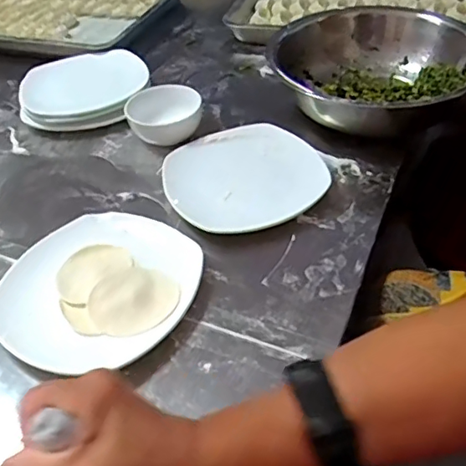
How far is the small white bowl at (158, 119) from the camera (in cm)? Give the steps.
Endpoints: (123, 111), (202, 110)
Actual span ≈ 10.6 cm
Span in pixels = √((202 - 123)² + (111 - 110)²) = 79 px
Focal length ≈ 540 px
Distance from the camera = focal length × actual span / span in pixels = 540 × 10.6 / 79 = 72.5 cm
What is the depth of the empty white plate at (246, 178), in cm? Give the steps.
Endpoints: (168, 201), (321, 157)
Actual span ≈ 18.8 cm
Span in pixels = √((321 - 168)² + (201 - 157)²) = 159 px
Distance from the camera = focal length × actual span / span in pixels = 540 × 18.8 / 159 = 63.8 cm
